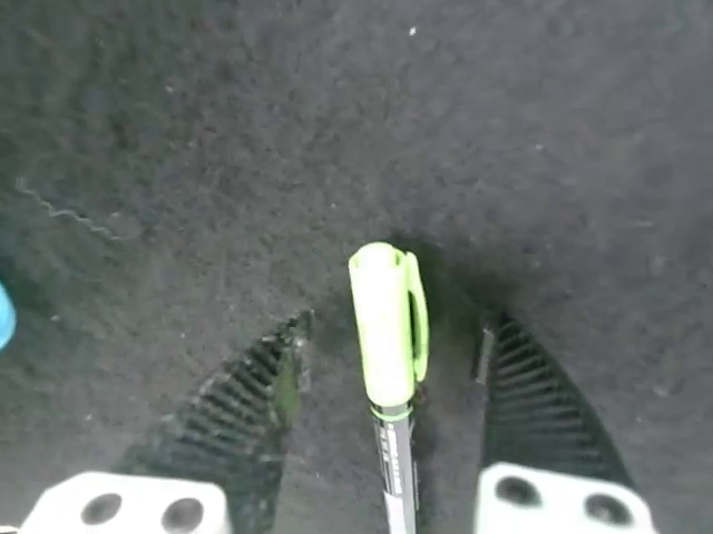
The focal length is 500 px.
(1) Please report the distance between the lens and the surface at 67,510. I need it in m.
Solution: 0.074
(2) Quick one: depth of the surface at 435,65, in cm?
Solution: 9.5
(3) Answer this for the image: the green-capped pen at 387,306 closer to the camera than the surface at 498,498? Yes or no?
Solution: no
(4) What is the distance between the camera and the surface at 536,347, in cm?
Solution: 10.4
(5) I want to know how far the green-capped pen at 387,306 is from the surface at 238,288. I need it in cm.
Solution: 3.9
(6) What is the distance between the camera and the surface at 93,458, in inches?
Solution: 6.7
